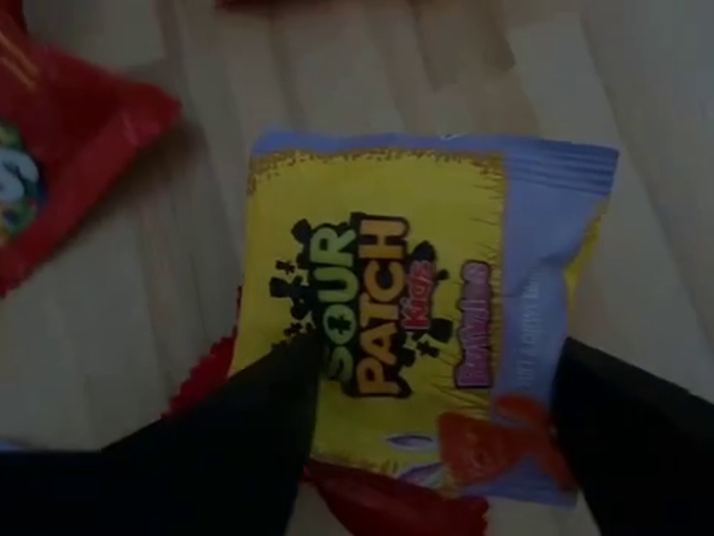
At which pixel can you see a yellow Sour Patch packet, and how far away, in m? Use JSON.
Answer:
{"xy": [387, 298], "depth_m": 0.094}

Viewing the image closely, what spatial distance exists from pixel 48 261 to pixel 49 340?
21mm

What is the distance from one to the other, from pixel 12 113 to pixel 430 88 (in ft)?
0.348

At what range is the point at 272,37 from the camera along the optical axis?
0.468 ft

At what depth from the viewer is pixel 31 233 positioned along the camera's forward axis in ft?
0.427

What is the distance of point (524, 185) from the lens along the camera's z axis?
0.088 meters

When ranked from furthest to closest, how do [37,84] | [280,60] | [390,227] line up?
[280,60]
[37,84]
[390,227]

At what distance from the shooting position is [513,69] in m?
0.139

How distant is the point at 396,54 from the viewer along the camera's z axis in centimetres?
14.1

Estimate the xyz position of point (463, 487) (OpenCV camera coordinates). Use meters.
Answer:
(0.022, 0.045, 0.097)

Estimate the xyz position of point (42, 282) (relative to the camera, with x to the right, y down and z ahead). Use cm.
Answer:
(-8.3, 0.4, 13.4)

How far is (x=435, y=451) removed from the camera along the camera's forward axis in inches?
3.82

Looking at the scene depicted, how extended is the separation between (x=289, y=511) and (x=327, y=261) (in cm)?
4.6

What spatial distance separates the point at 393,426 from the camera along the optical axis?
0.321 ft

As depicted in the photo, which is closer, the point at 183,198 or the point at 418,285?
the point at 418,285

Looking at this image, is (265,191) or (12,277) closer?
(265,191)

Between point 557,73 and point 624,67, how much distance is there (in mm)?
21

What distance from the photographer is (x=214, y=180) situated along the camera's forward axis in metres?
0.137

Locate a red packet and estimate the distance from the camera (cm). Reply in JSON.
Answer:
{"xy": [402, 499], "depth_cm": 9.9}
